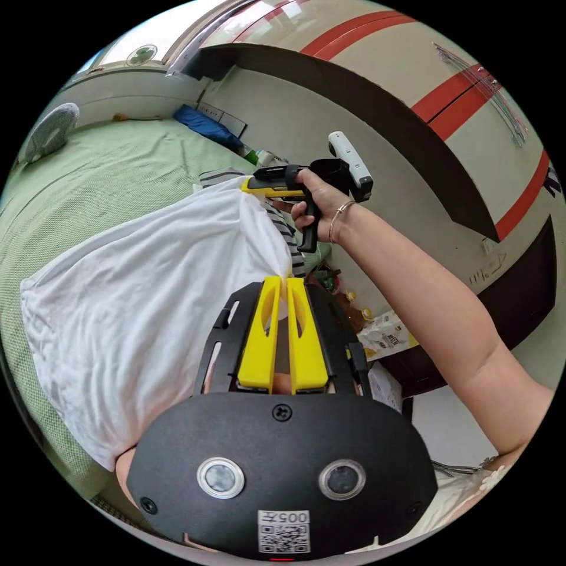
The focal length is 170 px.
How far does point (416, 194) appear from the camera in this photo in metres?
0.630

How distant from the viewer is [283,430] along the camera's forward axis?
41 mm

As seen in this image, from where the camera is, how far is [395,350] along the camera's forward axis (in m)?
0.994

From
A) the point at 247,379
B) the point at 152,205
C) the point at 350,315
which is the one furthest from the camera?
the point at 350,315

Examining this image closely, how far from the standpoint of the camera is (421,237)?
723 millimetres

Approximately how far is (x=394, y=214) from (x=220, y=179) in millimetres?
868

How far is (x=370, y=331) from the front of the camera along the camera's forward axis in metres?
1.034

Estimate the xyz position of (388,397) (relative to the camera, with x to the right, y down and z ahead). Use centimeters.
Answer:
(107.1, 115.7, 129.8)

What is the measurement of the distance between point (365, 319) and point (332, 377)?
116.4 centimetres

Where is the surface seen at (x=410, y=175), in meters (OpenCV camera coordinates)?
(0.648, -0.580, 0.594)

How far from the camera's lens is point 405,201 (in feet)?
2.229

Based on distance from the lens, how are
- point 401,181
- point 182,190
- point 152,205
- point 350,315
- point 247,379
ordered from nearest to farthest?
point 247,379, point 152,205, point 182,190, point 401,181, point 350,315

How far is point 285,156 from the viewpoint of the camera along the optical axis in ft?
2.798

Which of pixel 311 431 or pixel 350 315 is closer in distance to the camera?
pixel 311 431

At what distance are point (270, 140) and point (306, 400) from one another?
1266 mm

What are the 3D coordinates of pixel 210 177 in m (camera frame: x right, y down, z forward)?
(-0.219, -0.312, 0.384)

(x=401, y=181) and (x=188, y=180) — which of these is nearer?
(x=188, y=180)

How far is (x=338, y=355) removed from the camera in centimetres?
7.1

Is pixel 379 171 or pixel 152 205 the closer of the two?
pixel 152 205

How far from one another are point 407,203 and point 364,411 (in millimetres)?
1018

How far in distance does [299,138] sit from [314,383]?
45.26 inches

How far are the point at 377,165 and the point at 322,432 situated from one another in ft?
3.412

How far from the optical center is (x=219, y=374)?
6.1 cm
